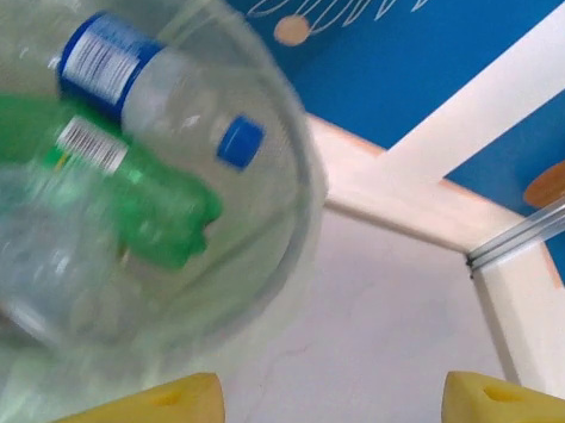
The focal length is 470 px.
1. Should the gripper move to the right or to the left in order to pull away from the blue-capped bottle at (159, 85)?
Right
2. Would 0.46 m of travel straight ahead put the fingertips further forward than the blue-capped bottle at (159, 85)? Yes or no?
Yes
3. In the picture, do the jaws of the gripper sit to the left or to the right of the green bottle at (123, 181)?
Right
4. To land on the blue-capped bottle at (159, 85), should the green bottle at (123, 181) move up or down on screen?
Up
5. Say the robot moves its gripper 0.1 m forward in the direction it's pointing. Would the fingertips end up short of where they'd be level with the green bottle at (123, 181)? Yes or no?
Yes
